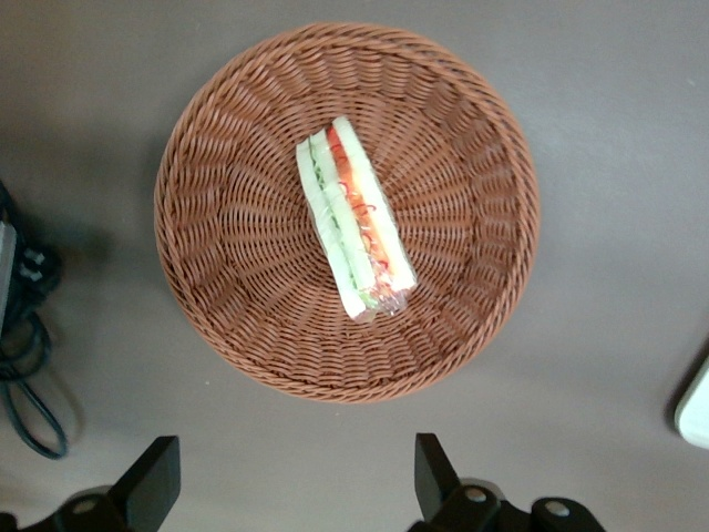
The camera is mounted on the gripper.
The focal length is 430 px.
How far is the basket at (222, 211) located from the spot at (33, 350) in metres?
The segment joining the basket at (222, 211) and the spot at (33, 350) has a length of 0.239 m.
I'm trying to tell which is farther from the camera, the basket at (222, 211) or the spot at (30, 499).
Depth comparison of the basket at (222, 211) and the spot at (30, 499): the farther is the spot at (30, 499).
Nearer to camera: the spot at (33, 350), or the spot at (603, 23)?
Of the spot at (33, 350) and the spot at (603, 23), the shallower in depth is the spot at (603, 23).
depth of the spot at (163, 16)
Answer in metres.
The z-distance from the camera to the spot at (163, 16) is 0.331 m.
